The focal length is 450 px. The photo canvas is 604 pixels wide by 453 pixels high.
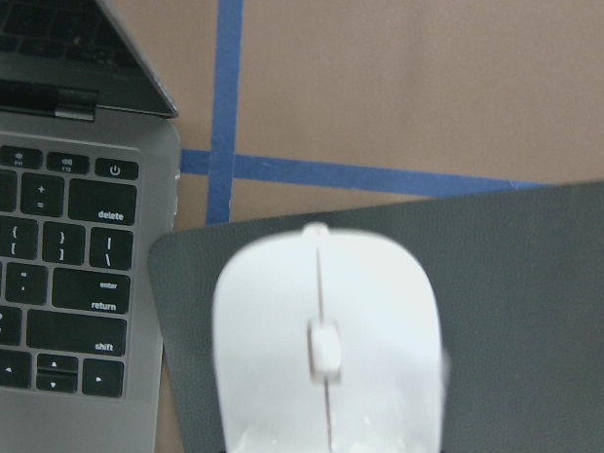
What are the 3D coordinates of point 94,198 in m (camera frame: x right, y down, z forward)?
(-0.083, -0.011, 0.180)

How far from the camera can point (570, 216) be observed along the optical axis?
0.188m

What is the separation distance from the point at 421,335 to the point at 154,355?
11.0cm

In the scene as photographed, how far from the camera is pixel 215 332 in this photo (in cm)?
16.6

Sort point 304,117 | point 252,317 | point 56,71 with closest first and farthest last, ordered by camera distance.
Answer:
point 56,71
point 252,317
point 304,117

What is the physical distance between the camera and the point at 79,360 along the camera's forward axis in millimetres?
190

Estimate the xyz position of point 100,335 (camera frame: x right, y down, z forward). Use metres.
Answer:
(-0.084, 0.046, 0.188)

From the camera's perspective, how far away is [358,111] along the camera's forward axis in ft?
0.597

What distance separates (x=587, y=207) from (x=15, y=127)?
0.764 ft

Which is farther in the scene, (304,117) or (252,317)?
(304,117)

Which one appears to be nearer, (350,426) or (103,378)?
(350,426)

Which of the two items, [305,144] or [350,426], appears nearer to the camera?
[350,426]

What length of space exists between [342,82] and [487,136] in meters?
0.063

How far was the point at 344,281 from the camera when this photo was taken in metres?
0.160

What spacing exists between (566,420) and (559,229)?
8.6 cm

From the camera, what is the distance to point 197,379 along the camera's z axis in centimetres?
19.5

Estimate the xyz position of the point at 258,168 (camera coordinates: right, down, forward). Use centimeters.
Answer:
(-1.8, -2.4, 18.5)

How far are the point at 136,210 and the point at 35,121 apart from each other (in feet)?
0.170

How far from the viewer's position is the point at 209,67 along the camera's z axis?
7.06 inches

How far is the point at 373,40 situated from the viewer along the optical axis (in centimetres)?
17.8

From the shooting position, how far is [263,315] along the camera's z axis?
161mm

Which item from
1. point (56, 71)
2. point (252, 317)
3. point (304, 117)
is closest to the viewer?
point (56, 71)

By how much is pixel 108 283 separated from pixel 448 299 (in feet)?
0.465
